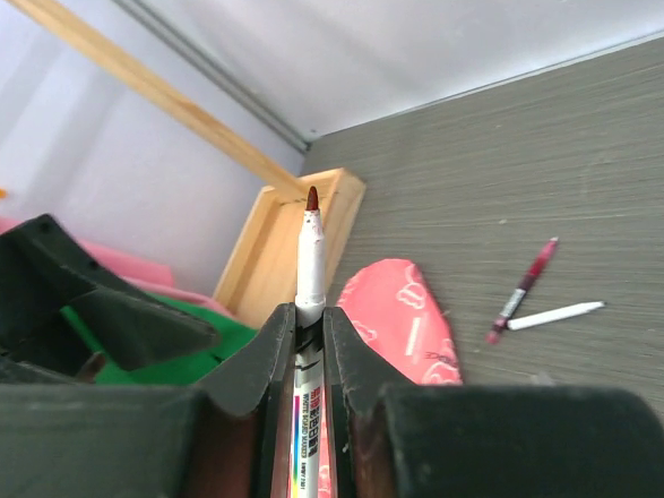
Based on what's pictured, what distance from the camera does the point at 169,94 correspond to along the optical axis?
1.965 feet

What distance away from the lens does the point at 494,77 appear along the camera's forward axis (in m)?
0.626

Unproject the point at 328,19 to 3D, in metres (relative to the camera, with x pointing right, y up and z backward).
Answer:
(-0.005, 0.326, -0.639)

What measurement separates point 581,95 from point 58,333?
54.5cm

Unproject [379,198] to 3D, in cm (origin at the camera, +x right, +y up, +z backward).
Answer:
(7.0, 7.4, -66.6)

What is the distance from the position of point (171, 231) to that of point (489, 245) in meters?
0.550

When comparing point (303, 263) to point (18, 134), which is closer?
point (303, 263)

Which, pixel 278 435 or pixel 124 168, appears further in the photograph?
pixel 124 168

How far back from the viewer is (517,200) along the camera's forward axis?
49.2cm

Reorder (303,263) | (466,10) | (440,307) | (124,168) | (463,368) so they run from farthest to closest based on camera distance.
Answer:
(124,168)
(466,10)
(440,307)
(463,368)
(303,263)

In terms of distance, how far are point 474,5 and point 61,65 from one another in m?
0.602

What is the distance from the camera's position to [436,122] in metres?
0.661

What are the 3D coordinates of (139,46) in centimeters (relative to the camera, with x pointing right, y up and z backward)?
(-32.8, 34.5, -75.1)

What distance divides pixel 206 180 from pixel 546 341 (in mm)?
645

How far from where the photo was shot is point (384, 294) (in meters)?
0.504

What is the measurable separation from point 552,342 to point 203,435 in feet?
1.348

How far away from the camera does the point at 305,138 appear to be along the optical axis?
94.4 centimetres

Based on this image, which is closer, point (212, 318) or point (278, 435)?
point (278, 435)

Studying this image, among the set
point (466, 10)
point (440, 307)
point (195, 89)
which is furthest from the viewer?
point (195, 89)

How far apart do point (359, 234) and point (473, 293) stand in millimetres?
225

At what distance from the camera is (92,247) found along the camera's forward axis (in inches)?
26.15

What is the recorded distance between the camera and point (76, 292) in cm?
23.0

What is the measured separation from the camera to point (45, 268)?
229 millimetres
